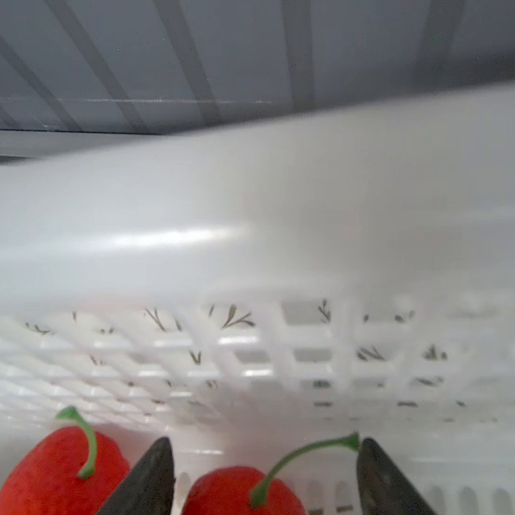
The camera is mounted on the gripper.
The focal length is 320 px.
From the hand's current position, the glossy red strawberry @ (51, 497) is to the left.
